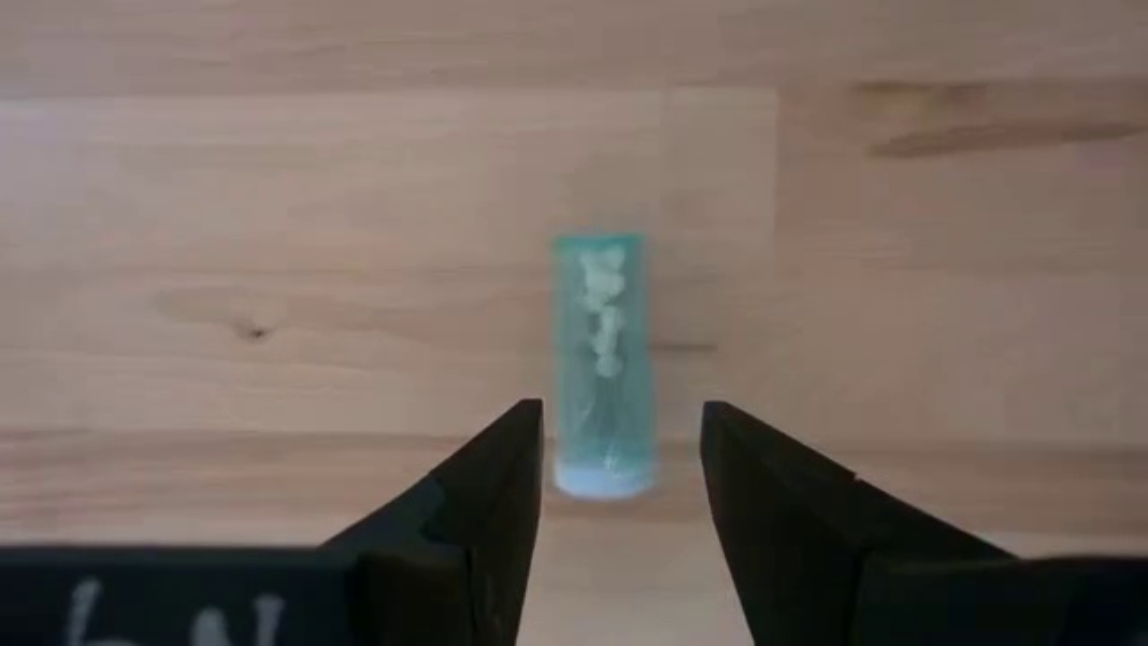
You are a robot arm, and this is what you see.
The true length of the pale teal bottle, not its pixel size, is 0.070 m.
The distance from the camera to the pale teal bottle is 0.155 m.
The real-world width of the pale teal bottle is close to 0.025 m.
